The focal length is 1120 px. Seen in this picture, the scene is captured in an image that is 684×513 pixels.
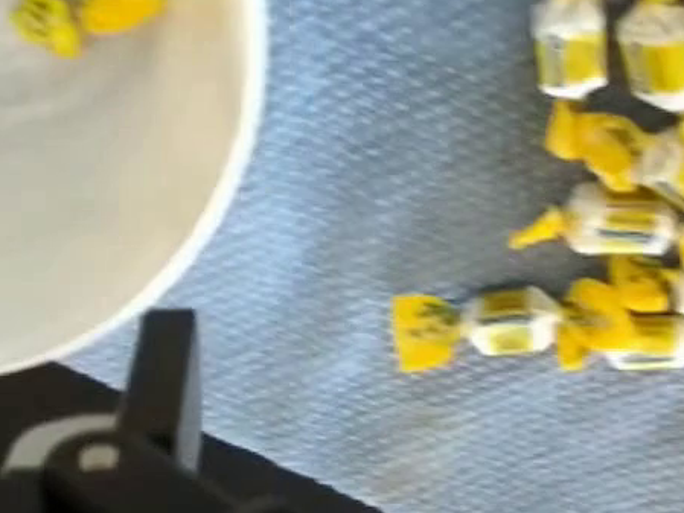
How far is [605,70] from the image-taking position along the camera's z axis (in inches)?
10.42

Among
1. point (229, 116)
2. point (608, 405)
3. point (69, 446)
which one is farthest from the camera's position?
point (608, 405)

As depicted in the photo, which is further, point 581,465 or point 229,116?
point 581,465

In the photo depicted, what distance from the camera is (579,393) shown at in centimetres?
32.2

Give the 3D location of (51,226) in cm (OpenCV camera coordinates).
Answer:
(-7.0, -0.7, 26.7)

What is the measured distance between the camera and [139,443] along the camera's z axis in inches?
4.65

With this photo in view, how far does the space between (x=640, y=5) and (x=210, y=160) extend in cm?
10.8

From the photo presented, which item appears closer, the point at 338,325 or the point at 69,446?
the point at 69,446

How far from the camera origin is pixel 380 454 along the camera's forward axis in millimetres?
338

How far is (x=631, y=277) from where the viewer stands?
293 mm

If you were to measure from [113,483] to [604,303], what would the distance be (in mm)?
206

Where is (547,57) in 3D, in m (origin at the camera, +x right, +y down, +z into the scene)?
(0.047, -0.046, 0.257)

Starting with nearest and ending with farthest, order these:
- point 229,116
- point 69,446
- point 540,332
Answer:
1. point 69,446
2. point 229,116
3. point 540,332

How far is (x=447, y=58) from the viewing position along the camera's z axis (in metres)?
0.270

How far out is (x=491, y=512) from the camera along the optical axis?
34.8cm

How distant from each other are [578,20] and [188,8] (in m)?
0.087

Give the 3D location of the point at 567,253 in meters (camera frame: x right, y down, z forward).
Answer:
(0.059, -0.001, 0.296)

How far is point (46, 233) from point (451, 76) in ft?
0.344

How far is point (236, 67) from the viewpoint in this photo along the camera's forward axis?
197 mm

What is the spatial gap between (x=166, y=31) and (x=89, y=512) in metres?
0.163

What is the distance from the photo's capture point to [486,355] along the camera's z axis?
1.036 feet

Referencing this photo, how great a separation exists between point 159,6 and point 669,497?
21.1cm
